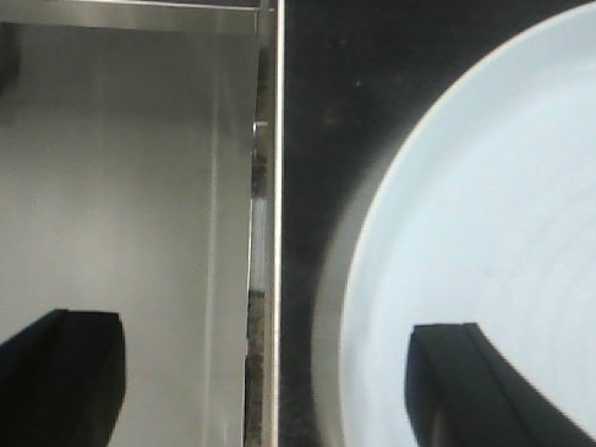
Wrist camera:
point (372, 174) distance from lens ... 160 millimetres
sensor-to-point (322, 426) distance ... 150 millimetres
point (372, 174)–point (220, 296) distance ... 796 millimetres
distance from camera to point (274, 108) ... 164 millimetres
depth order point (364, 387) vs point (220, 296) - farther ... point (220, 296)
point (286, 354) or point (58, 134) nearer camera ... point (286, 354)
